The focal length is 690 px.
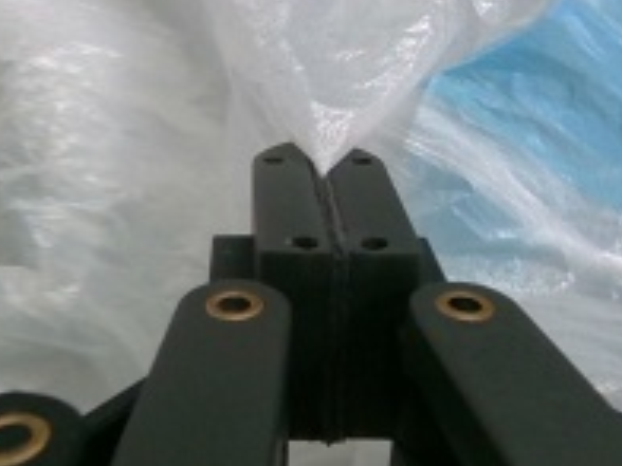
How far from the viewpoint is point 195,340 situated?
0.071m

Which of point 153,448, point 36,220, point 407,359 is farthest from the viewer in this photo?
point 36,220

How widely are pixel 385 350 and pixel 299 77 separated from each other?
7.8cm

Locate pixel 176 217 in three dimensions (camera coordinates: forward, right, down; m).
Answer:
(0.150, -0.030, -0.004)

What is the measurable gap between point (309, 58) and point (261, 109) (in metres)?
0.017

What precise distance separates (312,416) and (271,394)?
0.095 feet

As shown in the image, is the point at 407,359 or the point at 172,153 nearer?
the point at 407,359

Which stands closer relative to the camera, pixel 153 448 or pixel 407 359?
pixel 153 448

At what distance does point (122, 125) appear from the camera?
0.159 meters

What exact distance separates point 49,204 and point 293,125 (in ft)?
0.178

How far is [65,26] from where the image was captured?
0.558ft

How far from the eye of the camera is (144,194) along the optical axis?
0.493ft

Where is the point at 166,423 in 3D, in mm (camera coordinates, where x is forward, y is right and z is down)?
(60, -13, 17)

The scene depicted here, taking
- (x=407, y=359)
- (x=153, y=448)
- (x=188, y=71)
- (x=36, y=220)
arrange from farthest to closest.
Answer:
(x=188, y=71)
(x=36, y=220)
(x=407, y=359)
(x=153, y=448)

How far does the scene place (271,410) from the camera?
2.46 inches

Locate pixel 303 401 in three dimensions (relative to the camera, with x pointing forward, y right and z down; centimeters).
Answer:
(9.1, -0.1, 2.2)

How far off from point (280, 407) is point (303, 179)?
52 millimetres

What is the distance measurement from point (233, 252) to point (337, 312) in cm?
1.9

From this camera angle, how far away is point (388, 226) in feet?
0.311

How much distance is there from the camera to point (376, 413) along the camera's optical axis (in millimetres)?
93

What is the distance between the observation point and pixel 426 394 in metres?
0.074

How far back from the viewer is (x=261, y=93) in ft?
0.491
